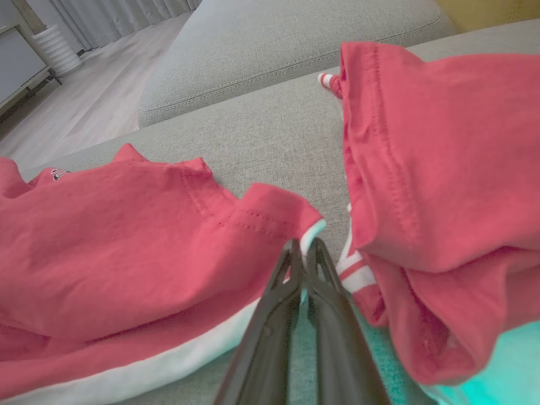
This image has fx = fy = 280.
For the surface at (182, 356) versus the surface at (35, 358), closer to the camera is the surface at (182, 356).
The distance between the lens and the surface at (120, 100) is one hundred seventy-one centimetres.
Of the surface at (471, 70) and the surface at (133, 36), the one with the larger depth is the surface at (133, 36).
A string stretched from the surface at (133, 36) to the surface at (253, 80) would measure three hundred thirty-four centimetres.
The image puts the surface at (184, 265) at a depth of twelve centimetres.
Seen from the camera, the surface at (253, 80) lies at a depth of forty-four centimetres.
